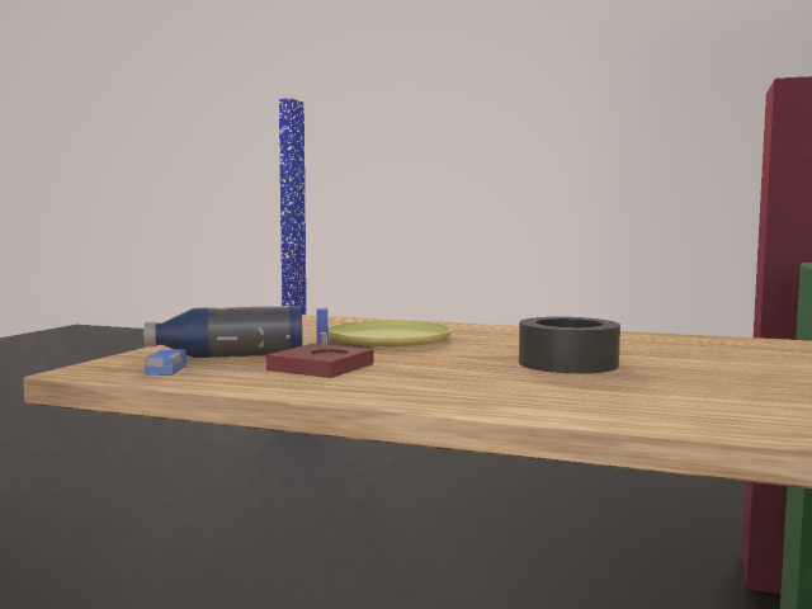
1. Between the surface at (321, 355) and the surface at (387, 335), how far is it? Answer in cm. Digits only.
25.2
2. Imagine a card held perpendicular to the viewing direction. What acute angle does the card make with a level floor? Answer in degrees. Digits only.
83
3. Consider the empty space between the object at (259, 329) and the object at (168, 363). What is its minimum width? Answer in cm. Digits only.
2.7
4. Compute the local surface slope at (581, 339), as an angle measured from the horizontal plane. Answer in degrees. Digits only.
90
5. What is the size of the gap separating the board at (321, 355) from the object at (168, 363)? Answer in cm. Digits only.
9.5
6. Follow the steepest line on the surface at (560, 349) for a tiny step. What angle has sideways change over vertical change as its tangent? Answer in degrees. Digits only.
0
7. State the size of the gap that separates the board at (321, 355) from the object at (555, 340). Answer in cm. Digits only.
16.9
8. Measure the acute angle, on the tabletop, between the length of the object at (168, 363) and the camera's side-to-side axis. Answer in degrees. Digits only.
89
